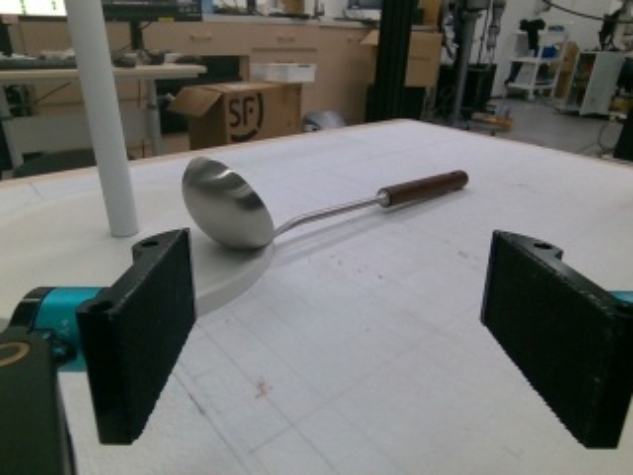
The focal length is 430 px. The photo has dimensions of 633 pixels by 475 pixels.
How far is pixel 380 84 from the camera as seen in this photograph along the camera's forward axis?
1.499 metres

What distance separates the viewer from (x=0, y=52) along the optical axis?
1.519 m

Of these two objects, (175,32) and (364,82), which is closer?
(175,32)

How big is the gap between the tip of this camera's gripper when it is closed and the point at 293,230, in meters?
0.229

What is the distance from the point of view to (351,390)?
0.637 ft

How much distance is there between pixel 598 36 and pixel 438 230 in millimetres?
5567

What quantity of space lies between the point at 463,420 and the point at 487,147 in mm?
516

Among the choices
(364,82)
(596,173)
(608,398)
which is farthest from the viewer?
(364,82)

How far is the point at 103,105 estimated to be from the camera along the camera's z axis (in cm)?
25.5

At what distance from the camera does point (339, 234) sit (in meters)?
0.338

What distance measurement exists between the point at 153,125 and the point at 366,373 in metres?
2.017

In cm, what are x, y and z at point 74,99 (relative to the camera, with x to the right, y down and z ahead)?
(-130.8, -74.2, 224.9)

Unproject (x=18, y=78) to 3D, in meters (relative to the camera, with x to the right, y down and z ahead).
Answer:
(-0.961, -0.514, 1.335)

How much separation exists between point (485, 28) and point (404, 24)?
275.3cm

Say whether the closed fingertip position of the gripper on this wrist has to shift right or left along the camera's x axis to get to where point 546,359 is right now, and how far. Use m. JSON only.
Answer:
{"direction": "right", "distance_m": 0.039}

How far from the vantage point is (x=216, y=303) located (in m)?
0.243

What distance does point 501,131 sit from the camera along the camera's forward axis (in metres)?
3.643

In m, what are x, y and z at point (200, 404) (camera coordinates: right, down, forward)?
(-0.050, 0.072, 0.182)

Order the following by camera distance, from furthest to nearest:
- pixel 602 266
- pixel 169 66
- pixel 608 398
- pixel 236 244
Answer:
pixel 169 66
pixel 602 266
pixel 236 244
pixel 608 398

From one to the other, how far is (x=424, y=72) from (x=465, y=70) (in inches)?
19.59

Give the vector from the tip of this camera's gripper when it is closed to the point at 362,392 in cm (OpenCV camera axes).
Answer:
(1.6, 6.2, 8.0)

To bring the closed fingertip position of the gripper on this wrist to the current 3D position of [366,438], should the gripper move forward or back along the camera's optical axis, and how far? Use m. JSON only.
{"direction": "forward", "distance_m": 0.058}

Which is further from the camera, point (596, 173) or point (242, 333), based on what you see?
point (596, 173)

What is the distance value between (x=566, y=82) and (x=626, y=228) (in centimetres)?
526.1

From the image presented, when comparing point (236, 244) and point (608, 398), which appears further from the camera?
point (236, 244)

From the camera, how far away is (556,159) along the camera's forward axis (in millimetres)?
577

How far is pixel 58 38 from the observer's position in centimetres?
212.3
